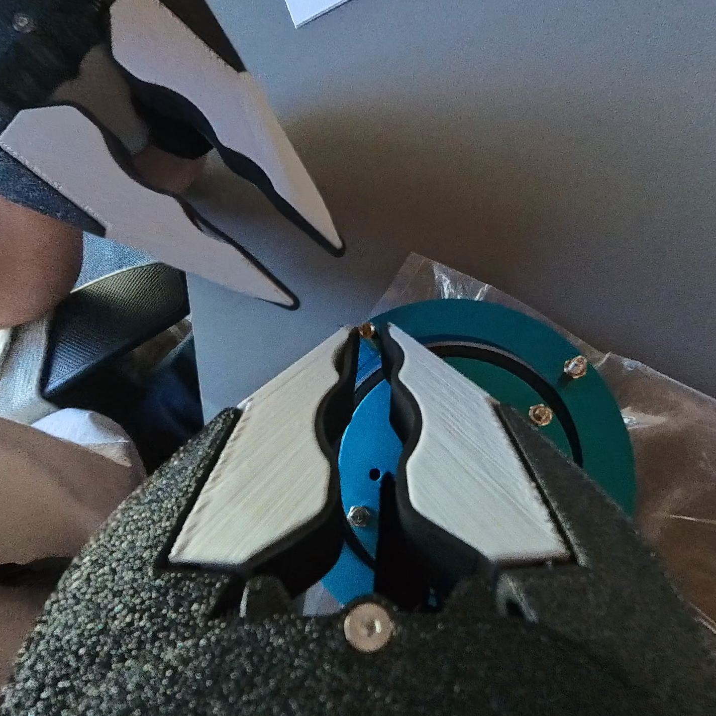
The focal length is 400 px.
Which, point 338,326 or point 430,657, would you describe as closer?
point 430,657

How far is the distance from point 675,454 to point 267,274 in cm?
16.1

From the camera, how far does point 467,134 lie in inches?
8.30

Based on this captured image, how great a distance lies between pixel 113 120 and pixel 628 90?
9.01 inches

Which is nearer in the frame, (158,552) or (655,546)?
(158,552)

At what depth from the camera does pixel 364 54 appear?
0.25m

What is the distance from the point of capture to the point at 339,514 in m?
0.08

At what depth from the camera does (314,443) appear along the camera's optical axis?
8.4 centimetres

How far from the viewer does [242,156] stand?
0.14 meters

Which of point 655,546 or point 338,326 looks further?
point 338,326

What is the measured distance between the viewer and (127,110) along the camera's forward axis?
163mm

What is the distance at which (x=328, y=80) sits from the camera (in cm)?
25.2

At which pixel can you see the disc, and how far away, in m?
(600, 391), 0.130 m

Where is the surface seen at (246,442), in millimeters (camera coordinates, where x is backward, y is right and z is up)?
(-86, -23, -18)

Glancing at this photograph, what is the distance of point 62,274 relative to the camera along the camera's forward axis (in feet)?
1.09

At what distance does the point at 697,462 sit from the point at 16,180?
24.8cm

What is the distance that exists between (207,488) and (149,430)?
36.6cm

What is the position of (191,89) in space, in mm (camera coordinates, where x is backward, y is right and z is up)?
(-137, -55, 88)
